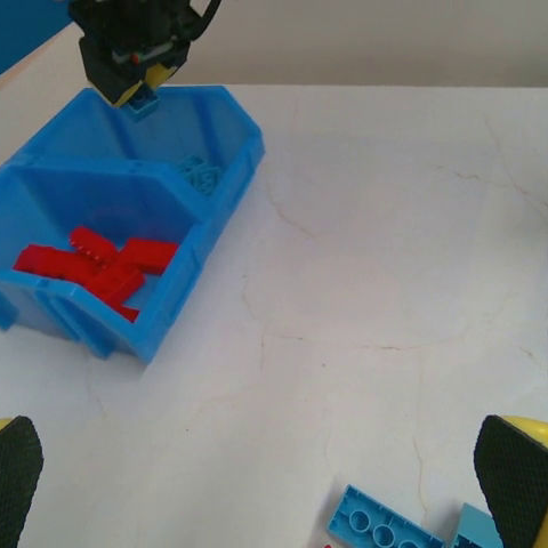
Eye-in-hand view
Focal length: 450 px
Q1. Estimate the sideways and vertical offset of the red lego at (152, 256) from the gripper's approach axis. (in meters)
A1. You'd move 0.106 meters left and 0.119 meters down.

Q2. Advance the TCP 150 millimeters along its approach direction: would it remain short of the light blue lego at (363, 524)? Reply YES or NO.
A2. NO.

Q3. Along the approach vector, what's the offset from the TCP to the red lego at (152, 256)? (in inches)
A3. Close to 14.5 inches.

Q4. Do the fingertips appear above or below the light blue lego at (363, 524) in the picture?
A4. The fingertips appear above the light blue lego at (363, 524) in the picture.

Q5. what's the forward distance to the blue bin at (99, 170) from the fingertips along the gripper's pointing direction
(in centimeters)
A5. 37.2 centimeters along the approach axis.

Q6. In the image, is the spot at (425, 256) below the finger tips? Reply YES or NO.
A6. NO.

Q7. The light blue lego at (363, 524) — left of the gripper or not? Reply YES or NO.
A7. NO.

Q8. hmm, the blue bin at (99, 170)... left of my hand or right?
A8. Should be left.

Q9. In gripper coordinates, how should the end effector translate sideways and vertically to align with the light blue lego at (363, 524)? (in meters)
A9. It's 0.070 meters right and 0.193 meters down.

